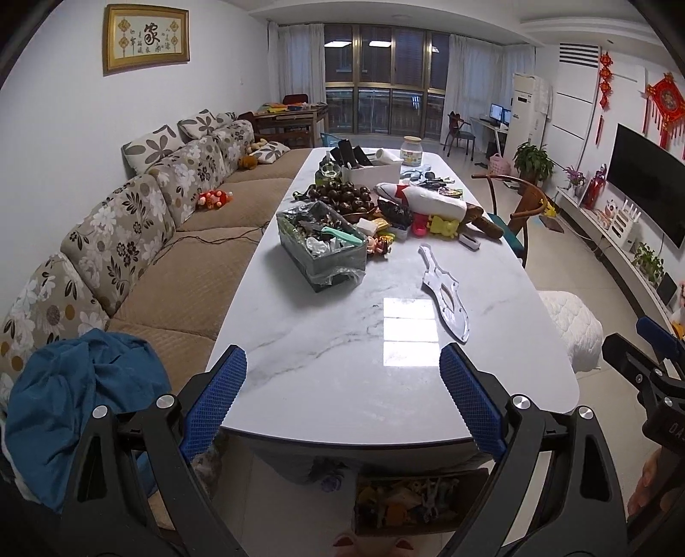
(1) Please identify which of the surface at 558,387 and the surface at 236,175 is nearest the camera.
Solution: The surface at 558,387
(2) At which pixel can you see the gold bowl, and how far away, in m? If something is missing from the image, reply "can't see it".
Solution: can't see it
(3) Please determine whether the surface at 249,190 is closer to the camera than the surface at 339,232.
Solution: No
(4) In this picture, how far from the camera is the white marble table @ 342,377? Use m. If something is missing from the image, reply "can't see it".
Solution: 0.43 m
